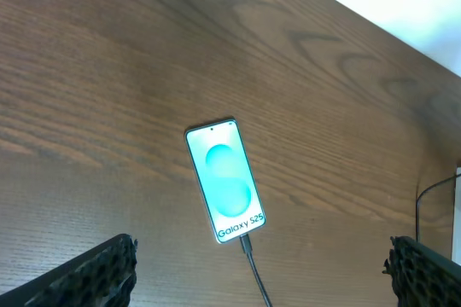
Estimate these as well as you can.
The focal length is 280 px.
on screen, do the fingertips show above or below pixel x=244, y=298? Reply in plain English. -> In the photo, the fingertips are above pixel x=244, y=298.
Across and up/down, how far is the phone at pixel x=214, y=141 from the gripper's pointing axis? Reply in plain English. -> Aligning the claw with the phone at pixel x=214, y=141 in the gripper's frame takes 2.3 inches left and 2.6 inches down.
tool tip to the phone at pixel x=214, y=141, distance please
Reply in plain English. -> From the fingertips, the distance to the phone at pixel x=214, y=141 comes to 10.4 inches.
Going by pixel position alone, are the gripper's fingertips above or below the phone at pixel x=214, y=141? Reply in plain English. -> The gripper's fingertips appear below the phone at pixel x=214, y=141 in the photo.
